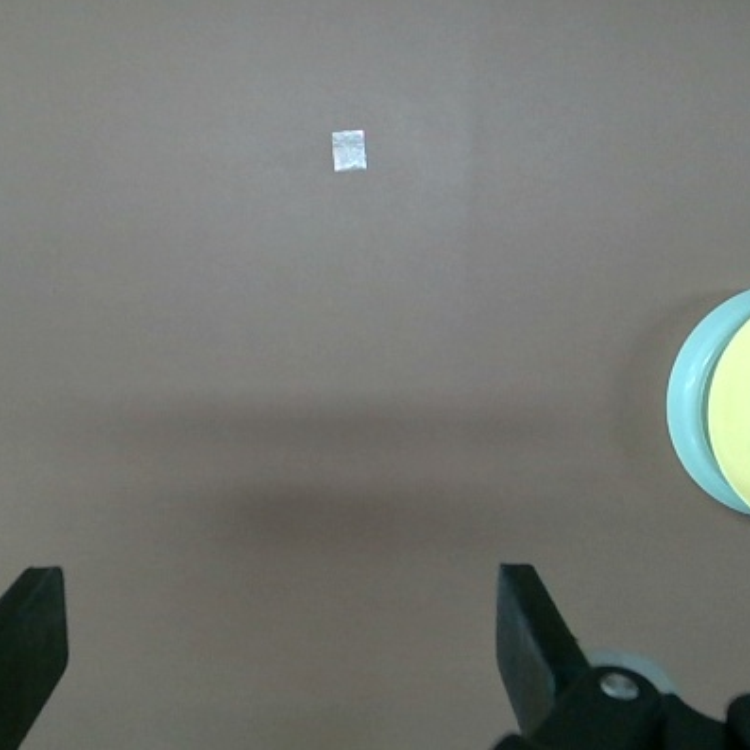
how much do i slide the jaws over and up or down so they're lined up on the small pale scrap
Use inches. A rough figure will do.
Right: 1 inch / up: 6 inches
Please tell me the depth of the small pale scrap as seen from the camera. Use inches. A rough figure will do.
21 inches
